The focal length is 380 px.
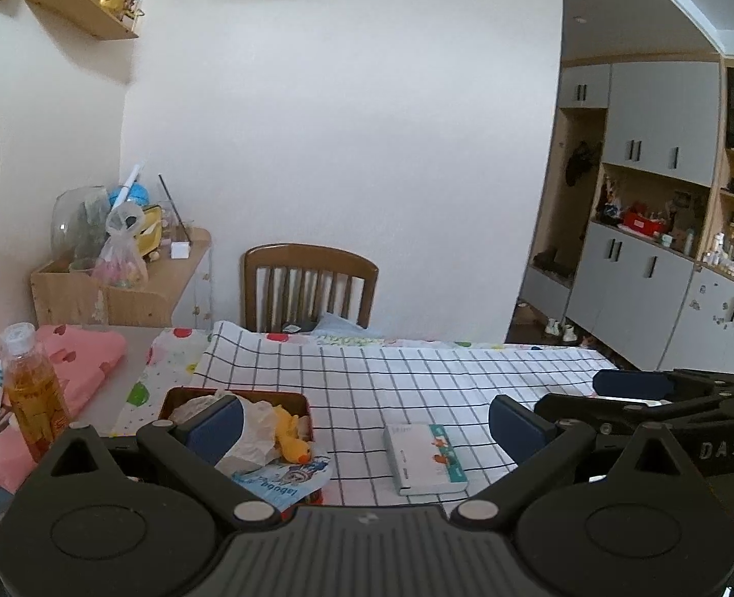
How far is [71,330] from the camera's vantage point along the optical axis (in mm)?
550

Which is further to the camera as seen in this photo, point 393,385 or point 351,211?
point 351,211

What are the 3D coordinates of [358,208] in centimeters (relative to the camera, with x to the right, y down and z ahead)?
(-3.0, -32.3, 135.1)

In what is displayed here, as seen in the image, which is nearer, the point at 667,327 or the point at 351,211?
the point at 351,211

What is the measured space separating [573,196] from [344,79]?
2.65 m

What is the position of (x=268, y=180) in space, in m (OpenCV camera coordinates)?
(-0.338, -0.405, 1.240)

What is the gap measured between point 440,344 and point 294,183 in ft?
2.59

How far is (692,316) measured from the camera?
167.1cm

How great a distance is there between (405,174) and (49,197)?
3.773 feet

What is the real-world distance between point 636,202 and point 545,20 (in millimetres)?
1791

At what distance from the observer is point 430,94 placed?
1.25 meters

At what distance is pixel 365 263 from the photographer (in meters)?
1.26

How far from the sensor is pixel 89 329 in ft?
2.02

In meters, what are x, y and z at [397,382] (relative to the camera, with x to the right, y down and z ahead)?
(0.053, 0.144, 0.646)

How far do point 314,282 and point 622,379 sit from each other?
1.19m

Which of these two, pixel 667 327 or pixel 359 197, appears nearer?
pixel 359 197

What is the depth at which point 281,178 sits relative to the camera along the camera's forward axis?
4.101 ft

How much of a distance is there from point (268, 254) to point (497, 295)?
996 millimetres

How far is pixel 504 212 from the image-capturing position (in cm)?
149.1

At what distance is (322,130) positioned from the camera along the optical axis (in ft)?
4.00

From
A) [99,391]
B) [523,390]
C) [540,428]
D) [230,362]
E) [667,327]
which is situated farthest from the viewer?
[667,327]

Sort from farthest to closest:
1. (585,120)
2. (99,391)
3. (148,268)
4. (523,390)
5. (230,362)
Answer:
(585,120) → (148,268) → (523,390) → (230,362) → (99,391)

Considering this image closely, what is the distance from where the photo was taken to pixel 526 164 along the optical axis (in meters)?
1.43
